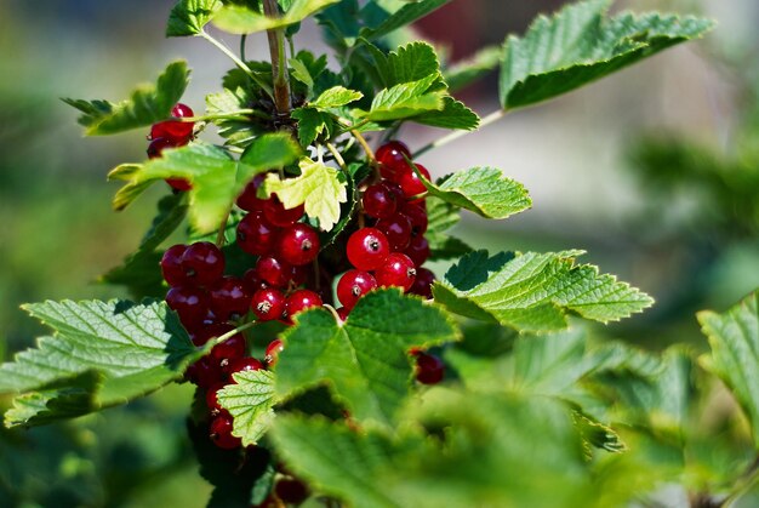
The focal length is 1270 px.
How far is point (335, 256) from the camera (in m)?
0.33
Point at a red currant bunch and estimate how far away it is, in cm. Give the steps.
Location: (172, 138)
Opposite edges: (169, 183), (175, 106)
Size in the image = √((175 - 169)² + (183 - 106)²) = 77 px
Real size ≈ 1.9 cm
Depth = focal length · real size / size in the image = 1270 · 1.9 / 77 = 31.3 cm
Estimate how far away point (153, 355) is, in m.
0.29
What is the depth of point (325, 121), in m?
0.30
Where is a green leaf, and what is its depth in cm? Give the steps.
Location: (535, 290)
Opposite edges: (435, 283), (651, 300)
Size in the image = √((651 - 435)² + (300 - 283)²) = 217 px
Real size ≈ 5.1 cm
Depth = focal length · real size / size in the image = 1270 · 5.1 / 217 = 29.8 cm
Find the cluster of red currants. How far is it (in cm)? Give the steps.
Location: (296, 274)
Opposite edges: (189, 332), (424, 206)
Size in the image = √((424 - 189)² + (332 - 206)²) = 267 px
Real size ≈ 6.4 cm
Depth = focal length · real size / size in the image = 1270 · 6.4 / 267 = 30.4 cm
